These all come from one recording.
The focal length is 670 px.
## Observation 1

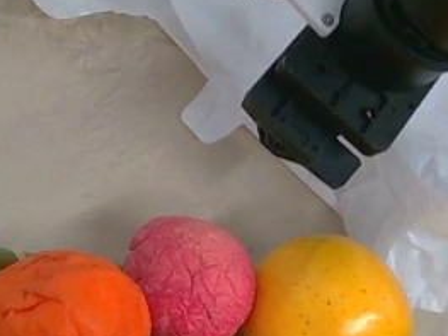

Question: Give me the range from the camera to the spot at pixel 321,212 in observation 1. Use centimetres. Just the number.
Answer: 42.4

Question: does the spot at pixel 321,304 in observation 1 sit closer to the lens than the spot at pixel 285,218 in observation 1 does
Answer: Yes.

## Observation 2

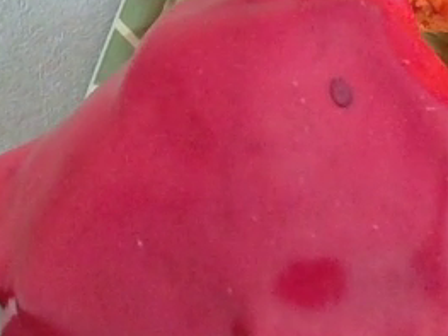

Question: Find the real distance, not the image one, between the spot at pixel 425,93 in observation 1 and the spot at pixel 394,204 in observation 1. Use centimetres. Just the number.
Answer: 8.2

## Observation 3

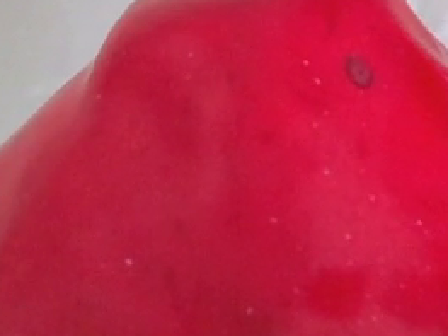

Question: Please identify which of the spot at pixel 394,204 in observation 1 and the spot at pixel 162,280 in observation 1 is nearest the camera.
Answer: spot at pixel 162,280 in observation 1

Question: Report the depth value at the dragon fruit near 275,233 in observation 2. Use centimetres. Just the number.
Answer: 6.7

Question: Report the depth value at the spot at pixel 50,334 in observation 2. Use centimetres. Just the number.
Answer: 7.3

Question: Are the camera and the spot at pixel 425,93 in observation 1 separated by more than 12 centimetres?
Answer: Yes.

